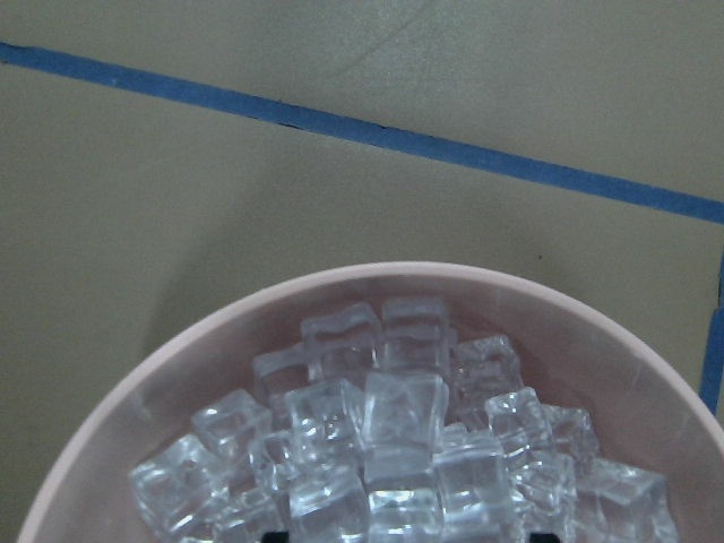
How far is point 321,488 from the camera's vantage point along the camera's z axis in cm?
16.8

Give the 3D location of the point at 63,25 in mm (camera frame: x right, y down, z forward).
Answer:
(-130, -106, 226)

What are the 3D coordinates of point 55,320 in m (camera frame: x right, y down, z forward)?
(-0.130, 0.022, 0.221)

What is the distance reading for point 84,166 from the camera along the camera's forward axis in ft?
0.73

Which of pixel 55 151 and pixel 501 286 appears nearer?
pixel 501 286

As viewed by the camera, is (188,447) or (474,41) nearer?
(188,447)

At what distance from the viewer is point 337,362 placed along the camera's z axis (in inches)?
6.86

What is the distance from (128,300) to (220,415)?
0.244 feet

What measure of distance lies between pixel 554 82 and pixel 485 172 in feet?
0.17

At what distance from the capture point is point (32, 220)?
22.2cm

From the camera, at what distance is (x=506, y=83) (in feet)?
0.78

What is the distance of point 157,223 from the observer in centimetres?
22.5

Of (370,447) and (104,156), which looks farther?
(104,156)

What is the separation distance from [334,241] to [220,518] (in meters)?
0.12

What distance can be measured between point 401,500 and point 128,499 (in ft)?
0.29

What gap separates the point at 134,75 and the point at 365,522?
20.2 centimetres

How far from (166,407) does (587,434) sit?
14.1 cm

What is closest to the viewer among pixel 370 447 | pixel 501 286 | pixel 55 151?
pixel 501 286

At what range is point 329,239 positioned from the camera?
0.23m

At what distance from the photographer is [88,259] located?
22.3cm

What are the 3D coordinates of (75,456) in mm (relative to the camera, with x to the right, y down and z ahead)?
(-70, 46, 127)

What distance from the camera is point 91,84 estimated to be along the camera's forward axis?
0.740ft

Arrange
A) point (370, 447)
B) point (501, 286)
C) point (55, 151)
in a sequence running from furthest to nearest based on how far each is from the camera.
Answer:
point (55, 151)
point (370, 447)
point (501, 286)
